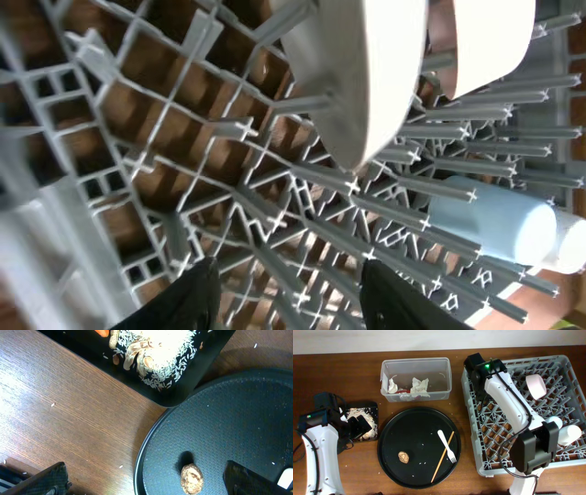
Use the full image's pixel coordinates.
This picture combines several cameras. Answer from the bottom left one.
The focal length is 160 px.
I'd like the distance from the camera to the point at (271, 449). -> 27.8 cm.
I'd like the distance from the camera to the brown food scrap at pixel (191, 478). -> 26.4 cm.
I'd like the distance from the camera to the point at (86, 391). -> 22.6 cm.
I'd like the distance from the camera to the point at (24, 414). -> 23.2 cm.
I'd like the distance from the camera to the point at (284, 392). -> 24.0 cm.
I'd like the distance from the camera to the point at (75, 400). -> 23.0 cm.
